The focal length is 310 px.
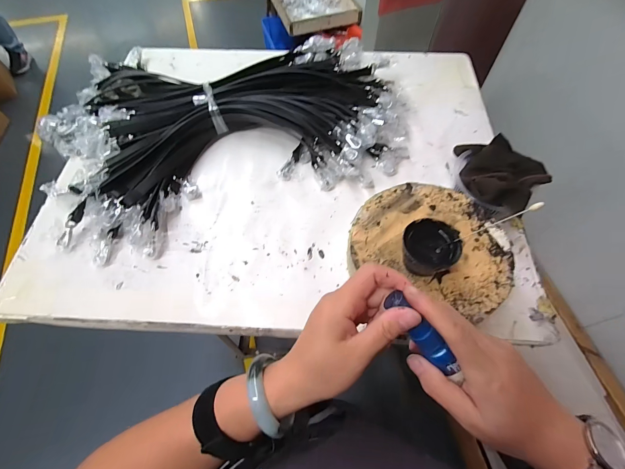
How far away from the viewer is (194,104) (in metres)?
0.542

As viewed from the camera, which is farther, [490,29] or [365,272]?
[490,29]

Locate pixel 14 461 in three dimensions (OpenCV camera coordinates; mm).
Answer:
(-1101, 838, 1153)

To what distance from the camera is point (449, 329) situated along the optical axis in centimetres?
21.4

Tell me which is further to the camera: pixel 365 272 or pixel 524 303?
pixel 524 303

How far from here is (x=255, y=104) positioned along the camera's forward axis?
0.511m

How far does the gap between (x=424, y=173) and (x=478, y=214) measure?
0.130 m

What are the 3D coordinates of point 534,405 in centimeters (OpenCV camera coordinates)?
(15.4, 11.9, 21.7)

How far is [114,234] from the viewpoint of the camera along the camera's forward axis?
459mm

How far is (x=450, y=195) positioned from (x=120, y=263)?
0.477m

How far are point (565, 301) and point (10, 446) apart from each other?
1.913m

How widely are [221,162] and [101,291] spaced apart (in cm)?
26.7

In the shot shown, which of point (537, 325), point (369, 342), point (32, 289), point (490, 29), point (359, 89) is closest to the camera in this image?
point (369, 342)

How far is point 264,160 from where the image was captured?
1.748 ft

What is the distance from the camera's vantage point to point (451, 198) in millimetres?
429

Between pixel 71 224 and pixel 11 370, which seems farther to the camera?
pixel 11 370

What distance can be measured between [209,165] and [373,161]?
0.277m

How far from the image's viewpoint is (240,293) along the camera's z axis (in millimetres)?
425

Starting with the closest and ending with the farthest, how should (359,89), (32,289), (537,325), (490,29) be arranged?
1. (537,325)
2. (32,289)
3. (359,89)
4. (490,29)

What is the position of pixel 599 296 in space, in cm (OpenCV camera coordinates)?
(69.2, 14.9, 75.2)

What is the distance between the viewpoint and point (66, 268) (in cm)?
45.4

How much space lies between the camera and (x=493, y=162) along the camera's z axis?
44.8cm

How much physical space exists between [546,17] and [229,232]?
89.3cm
